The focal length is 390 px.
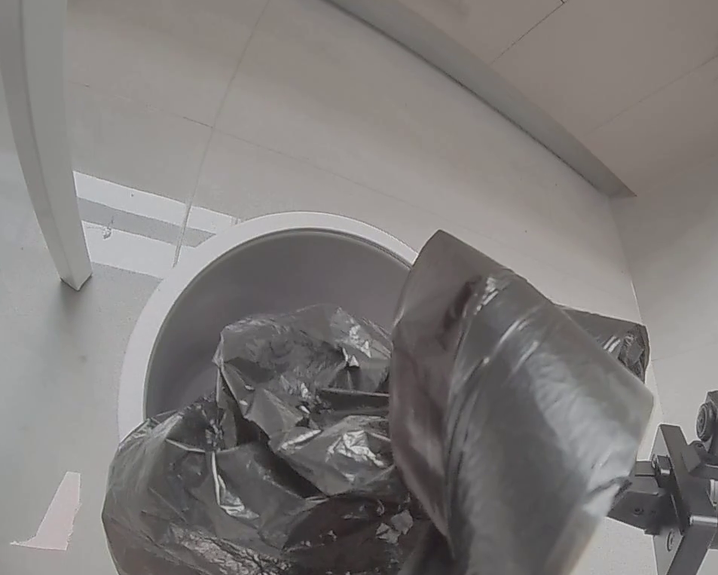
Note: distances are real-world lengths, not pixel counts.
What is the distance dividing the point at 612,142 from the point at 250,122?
0.98m

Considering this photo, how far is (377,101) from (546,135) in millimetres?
604

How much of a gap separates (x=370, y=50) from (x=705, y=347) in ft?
3.90

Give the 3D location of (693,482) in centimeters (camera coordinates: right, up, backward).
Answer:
(16.4, -10.2, -13.5)

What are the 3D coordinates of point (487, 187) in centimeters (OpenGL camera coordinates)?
(27.3, 22.4, -81.0)

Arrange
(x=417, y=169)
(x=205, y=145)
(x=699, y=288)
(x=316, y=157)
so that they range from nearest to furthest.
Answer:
(x=205, y=145), (x=316, y=157), (x=417, y=169), (x=699, y=288)

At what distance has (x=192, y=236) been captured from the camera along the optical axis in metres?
0.46

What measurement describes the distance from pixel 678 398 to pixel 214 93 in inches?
52.45

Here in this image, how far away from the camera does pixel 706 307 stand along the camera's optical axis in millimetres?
842

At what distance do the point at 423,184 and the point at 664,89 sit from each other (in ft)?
2.36

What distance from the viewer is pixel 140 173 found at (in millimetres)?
445

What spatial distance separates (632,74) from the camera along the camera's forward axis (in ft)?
2.38

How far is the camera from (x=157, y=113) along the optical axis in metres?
0.48

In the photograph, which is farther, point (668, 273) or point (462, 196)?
point (668, 273)

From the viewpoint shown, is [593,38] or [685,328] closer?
[593,38]

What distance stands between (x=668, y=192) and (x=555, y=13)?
78.6 centimetres

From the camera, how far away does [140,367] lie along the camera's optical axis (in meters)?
0.17

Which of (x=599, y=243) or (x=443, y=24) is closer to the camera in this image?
(x=443, y=24)

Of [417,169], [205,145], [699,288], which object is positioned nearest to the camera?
[205,145]

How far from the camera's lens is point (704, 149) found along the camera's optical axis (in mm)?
871

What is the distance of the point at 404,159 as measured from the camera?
69.5cm

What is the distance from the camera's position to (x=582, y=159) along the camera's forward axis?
3.552 feet

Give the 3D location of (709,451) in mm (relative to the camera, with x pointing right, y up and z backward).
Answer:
(176, -86, -137)
